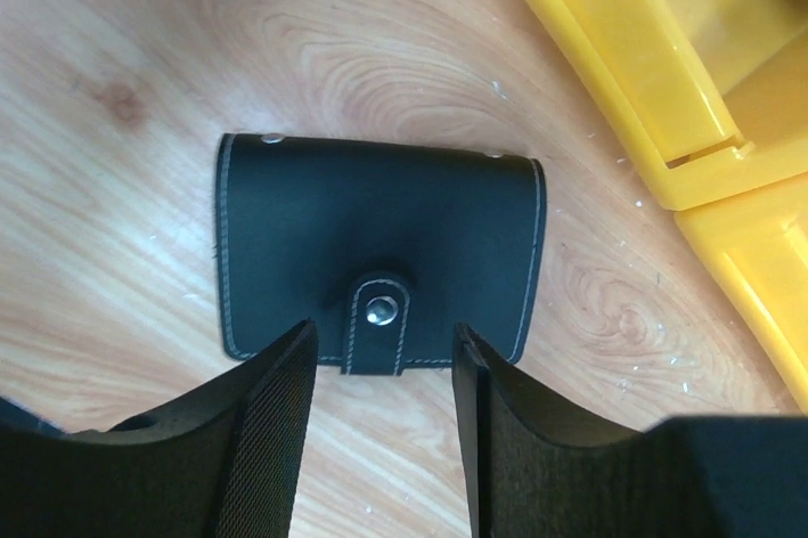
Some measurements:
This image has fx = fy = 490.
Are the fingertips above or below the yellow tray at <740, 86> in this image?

below

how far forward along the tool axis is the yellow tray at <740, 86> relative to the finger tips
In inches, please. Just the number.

3.2

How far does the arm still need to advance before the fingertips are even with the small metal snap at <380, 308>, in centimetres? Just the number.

1.1

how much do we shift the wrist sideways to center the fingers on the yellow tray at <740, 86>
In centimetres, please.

right: 12.5

